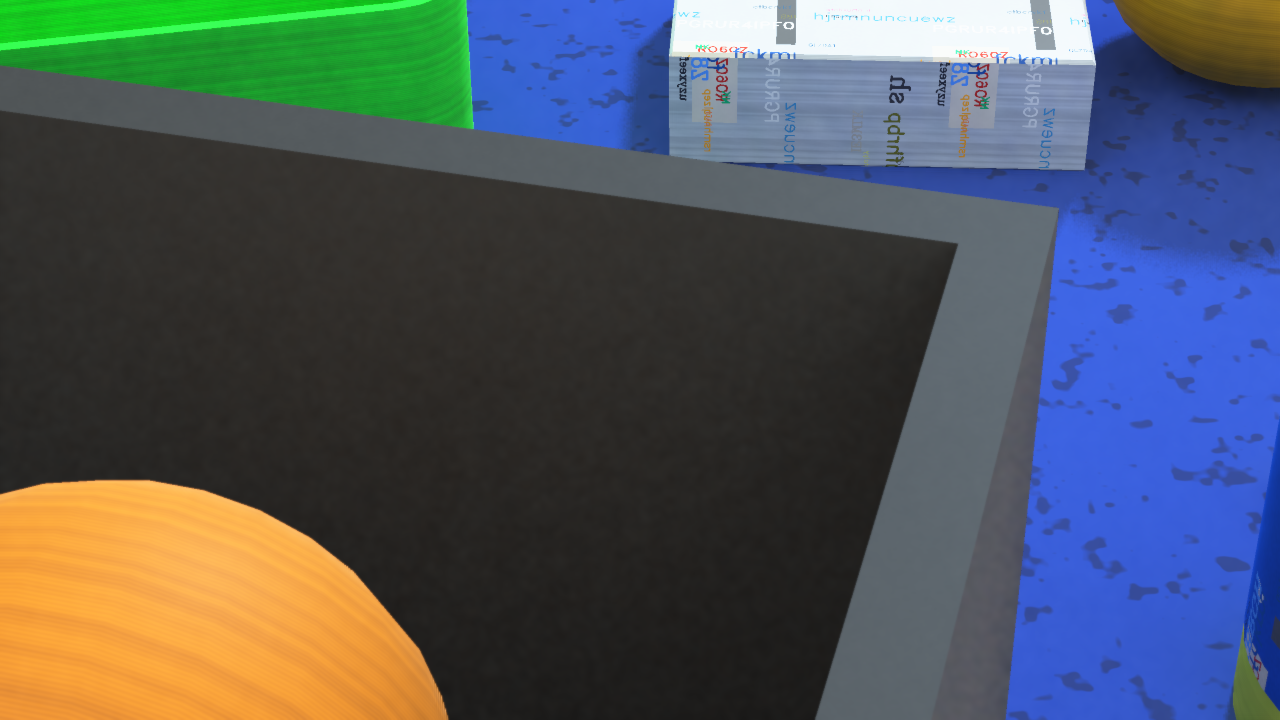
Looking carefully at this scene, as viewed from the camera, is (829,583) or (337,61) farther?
(337,61)

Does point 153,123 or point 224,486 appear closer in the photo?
point 153,123

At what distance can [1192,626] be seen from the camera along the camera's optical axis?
0.455m

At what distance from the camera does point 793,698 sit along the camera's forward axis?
0.397 metres

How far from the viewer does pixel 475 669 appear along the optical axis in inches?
16.20

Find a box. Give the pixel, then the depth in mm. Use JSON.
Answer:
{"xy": [882, 83], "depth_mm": 564}

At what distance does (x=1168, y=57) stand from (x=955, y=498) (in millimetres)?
320

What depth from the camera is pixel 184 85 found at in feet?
1.669

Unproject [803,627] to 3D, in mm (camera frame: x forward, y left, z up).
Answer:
(387, -25, -40)

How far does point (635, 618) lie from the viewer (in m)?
0.395

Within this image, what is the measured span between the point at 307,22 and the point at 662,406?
170 millimetres

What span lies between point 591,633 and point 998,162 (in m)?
0.214

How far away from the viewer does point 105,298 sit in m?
0.385

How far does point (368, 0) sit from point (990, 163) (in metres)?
0.157

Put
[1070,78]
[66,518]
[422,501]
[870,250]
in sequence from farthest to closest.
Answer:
1. [1070,78]
2. [422,501]
3. [870,250]
4. [66,518]

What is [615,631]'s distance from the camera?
0.398m

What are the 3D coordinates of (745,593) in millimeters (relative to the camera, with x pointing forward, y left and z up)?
(386, -16, -35)

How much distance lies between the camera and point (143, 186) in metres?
0.371
